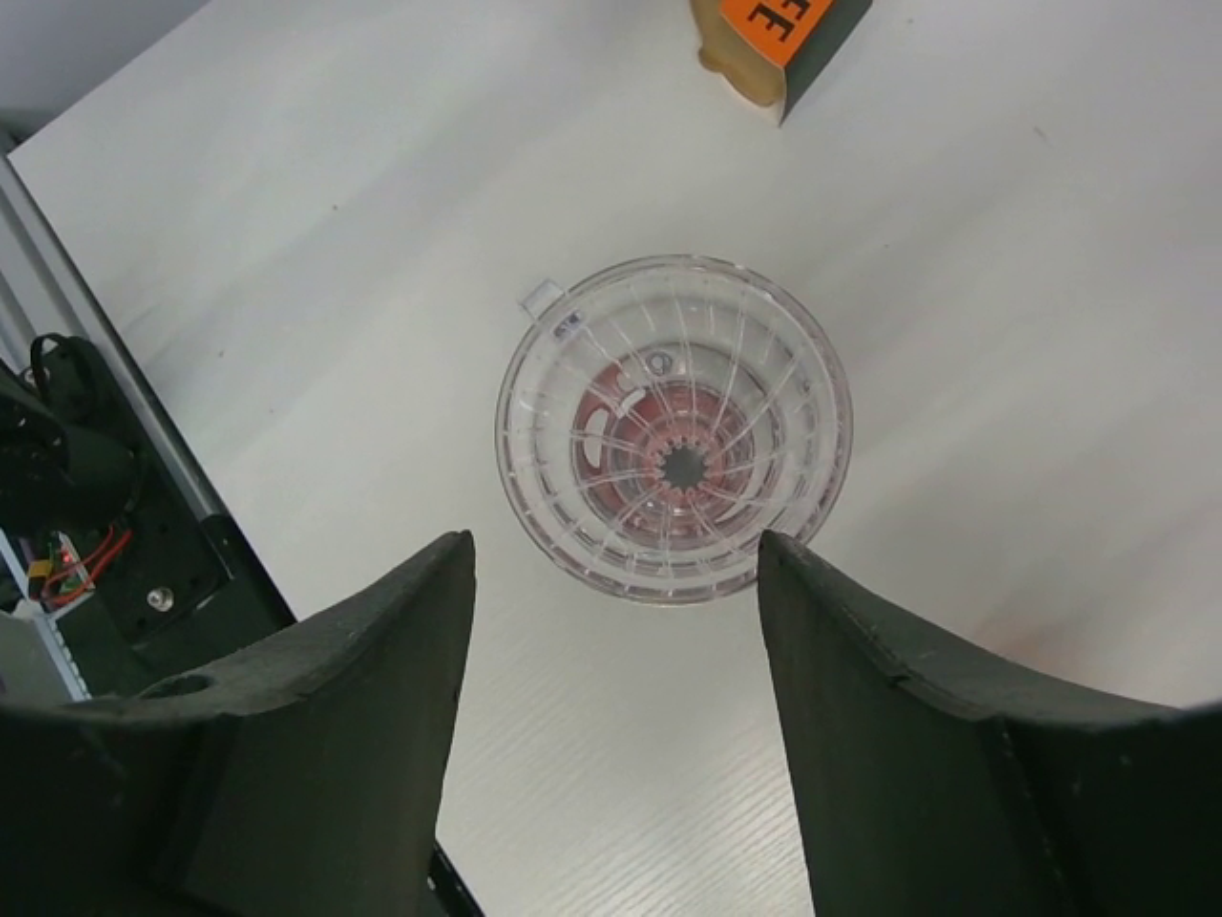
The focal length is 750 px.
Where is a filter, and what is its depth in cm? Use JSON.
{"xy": [676, 419], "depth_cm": 28.0}
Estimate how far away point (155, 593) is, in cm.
43.8
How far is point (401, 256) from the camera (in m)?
0.471
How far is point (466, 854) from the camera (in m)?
0.405
